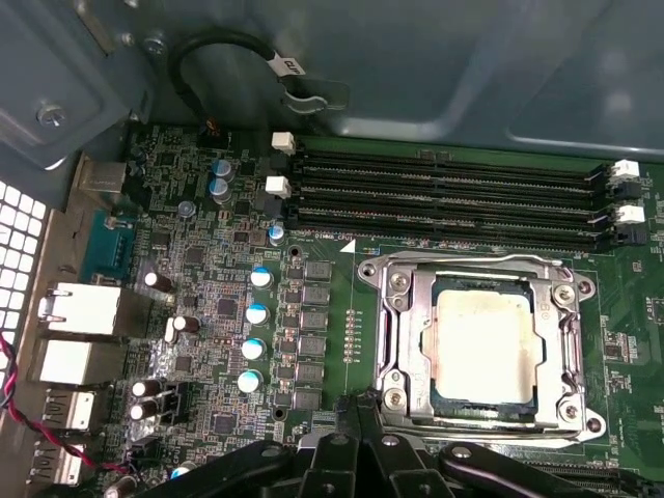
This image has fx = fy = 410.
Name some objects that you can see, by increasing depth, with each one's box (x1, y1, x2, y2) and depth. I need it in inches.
- black power cable: [168, 28, 277, 122]; 5.3 in
- brown cylindrical capacitor: [130, 399, 159, 421]; 6.0 in
- brown cylindrical capacitor: [132, 379, 163, 397]; 6.2 in
- blue-topped capacitor: [170, 462, 196, 479]; 6.2 in
- blue-topped capacitor: [238, 369, 262, 393]; 6.2 in
- brown cylindrical capacitor: [173, 315, 200, 333]; 6.3 in
- blue-topped capacitor: [241, 338, 267, 361]; 6.3 in
- blue-topped capacitor: [245, 303, 270, 326]; 6.5 in
- brown cylindrical capacitor: [144, 272, 173, 293]; 6.5 in
- blue-topped capacitor: [250, 267, 274, 289]; 6.6 in
- blue-topped capacitor: [268, 225, 285, 246]; 6.8 in
- blue-topped capacitor: [209, 177, 231, 204]; 7.0 in
- blue-topped capacitor: [212, 159, 236, 183]; 7.1 in
- black memory slot: [286, 212, 596, 252]; 7.1 in
- black memory slot: [298, 193, 606, 232]; 7.2 in
- black memory slot: [300, 175, 593, 211]; 7.3 in
- black memory slot: [299, 151, 596, 191]; 7.4 in

